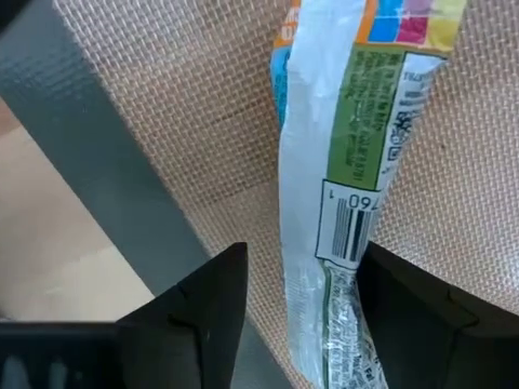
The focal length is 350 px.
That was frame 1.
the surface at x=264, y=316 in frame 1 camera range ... 13.9 cm.
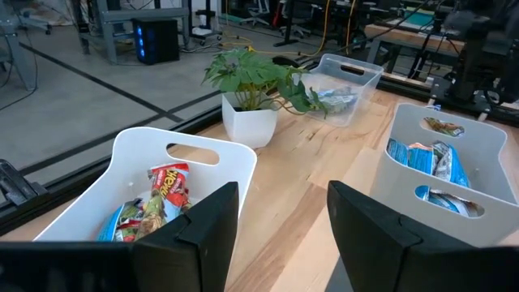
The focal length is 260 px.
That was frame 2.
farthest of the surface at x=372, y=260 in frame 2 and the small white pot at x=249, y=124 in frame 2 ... The small white pot at x=249, y=124 in frame 2.
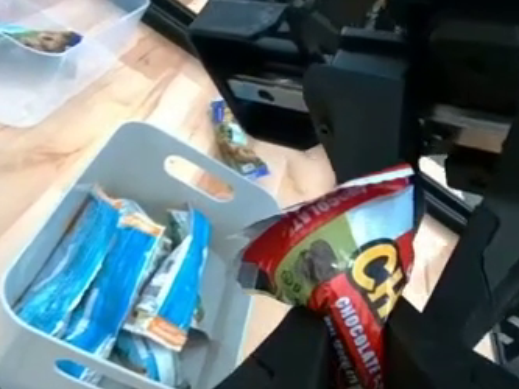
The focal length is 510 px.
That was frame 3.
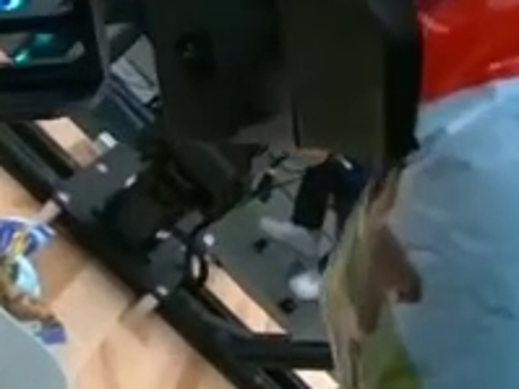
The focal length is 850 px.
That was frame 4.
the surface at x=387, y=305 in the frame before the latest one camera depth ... 9.0 cm.
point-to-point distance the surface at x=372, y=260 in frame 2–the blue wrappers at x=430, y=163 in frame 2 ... 31.6 cm.
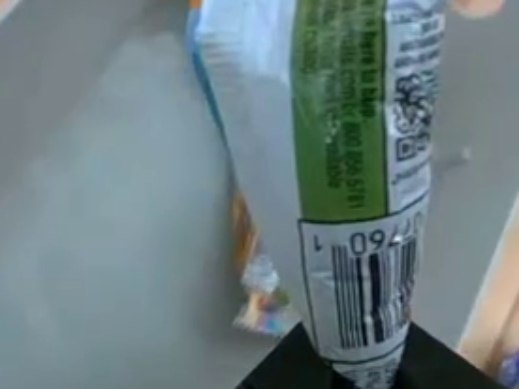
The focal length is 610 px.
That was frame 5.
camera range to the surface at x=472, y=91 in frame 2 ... 59.3 cm.
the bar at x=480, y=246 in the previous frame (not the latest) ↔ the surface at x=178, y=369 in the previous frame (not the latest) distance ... 62.7 cm.
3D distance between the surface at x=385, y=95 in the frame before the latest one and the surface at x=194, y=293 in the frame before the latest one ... 68.8 cm.
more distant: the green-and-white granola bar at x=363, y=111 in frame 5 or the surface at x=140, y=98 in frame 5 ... The surface at x=140, y=98 in frame 5.
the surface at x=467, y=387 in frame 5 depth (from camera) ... 7.0 cm.
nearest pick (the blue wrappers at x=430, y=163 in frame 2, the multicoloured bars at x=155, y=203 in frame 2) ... The multicoloured bars.
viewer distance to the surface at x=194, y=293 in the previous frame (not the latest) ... 75.1 cm.
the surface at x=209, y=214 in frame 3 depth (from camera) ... 42.2 cm.
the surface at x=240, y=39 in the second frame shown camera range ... 463.9 cm.
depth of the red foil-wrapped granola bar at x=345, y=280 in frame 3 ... 8.9 cm.
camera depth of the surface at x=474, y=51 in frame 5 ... 21.2 cm.
